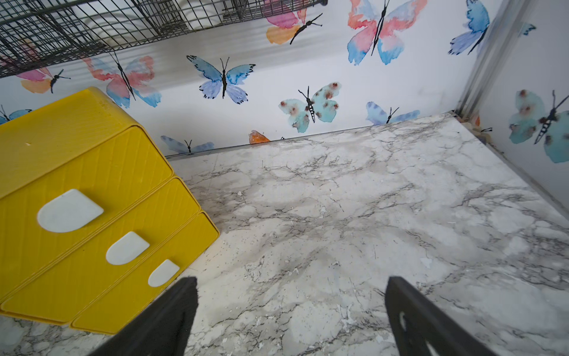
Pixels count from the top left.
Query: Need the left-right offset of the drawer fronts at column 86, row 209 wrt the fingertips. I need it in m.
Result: 0.19 m left
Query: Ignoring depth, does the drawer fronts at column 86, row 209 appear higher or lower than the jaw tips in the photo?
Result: higher
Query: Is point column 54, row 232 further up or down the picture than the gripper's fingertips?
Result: up
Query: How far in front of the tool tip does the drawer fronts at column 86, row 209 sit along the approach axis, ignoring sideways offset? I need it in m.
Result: 0.09 m
